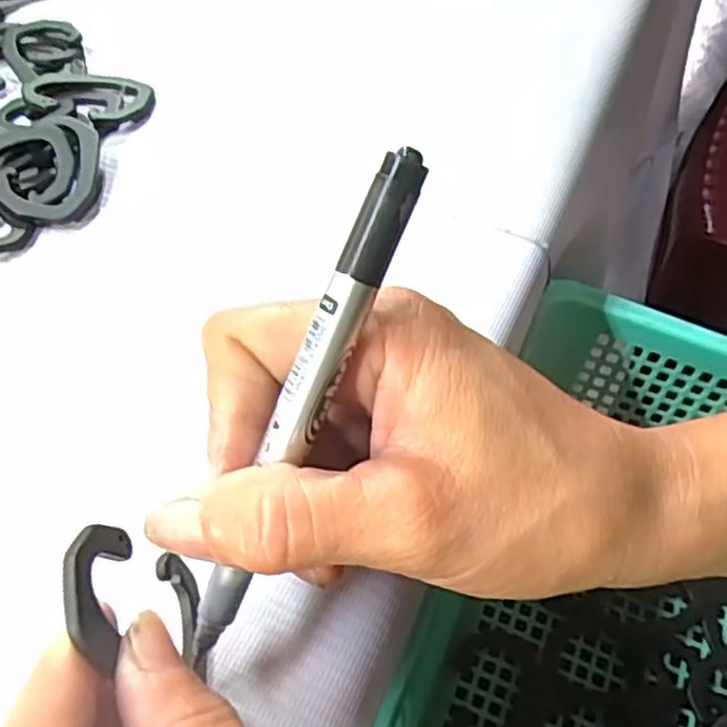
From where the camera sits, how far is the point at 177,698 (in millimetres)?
142

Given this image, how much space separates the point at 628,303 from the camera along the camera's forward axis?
317mm

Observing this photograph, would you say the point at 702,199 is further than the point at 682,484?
Yes

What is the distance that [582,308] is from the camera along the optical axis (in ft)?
1.056

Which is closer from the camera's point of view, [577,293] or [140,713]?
[140,713]

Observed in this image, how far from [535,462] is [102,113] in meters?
0.252

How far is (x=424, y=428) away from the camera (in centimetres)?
15.3

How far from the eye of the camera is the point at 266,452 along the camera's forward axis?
6.13 inches

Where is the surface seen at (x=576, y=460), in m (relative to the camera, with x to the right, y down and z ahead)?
(0.044, 0.020, 0.155)

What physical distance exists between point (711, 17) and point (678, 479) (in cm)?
228.8

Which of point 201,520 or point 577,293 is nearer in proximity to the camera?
point 201,520

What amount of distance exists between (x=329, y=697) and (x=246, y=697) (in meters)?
0.020

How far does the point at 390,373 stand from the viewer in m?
0.156

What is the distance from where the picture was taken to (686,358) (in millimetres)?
318

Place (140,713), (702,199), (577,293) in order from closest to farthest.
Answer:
(140,713)
(577,293)
(702,199)

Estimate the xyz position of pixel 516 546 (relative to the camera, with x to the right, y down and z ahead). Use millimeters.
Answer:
(31, 37, 149)

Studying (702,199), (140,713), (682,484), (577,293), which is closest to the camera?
(140,713)

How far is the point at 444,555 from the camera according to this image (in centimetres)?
14.5

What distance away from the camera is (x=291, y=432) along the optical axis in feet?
0.505

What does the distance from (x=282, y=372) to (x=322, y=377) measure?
0.050 feet

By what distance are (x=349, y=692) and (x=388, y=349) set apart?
0.086 metres

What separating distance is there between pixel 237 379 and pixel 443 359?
0.147ft

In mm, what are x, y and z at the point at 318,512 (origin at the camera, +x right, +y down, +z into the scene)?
(-9, 29, 144)
